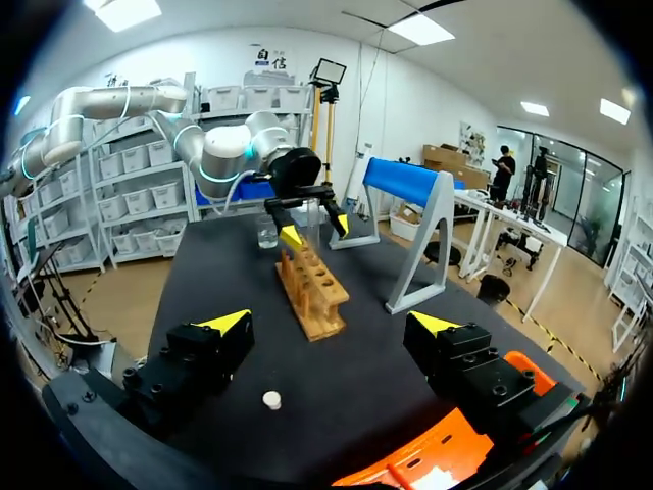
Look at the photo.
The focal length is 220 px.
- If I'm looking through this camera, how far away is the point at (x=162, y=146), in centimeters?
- Approx. 134.8 centimeters.
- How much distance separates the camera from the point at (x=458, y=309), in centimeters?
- Approx. 39.4 centimeters.
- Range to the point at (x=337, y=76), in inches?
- Approx. 60.5 inches.
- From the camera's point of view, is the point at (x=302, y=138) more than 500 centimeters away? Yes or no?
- No.
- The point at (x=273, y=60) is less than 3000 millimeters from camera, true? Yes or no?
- Yes.
